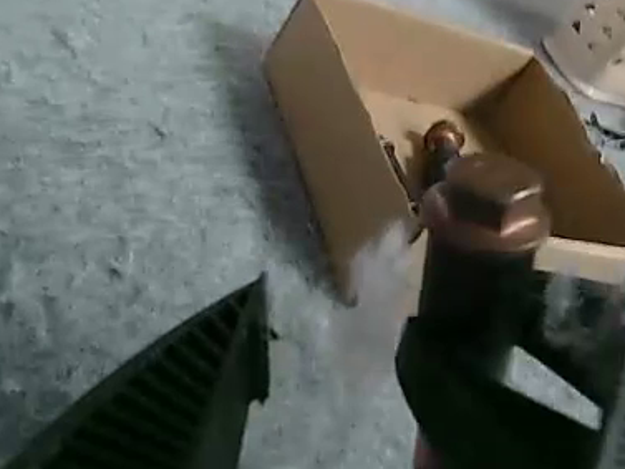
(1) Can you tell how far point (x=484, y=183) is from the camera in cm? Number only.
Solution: 11.1
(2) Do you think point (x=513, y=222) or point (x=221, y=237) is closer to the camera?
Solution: point (x=513, y=222)
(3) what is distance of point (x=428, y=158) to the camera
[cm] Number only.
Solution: 36.9
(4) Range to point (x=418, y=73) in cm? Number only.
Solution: 39.4
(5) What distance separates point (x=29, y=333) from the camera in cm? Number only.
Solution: 21.2
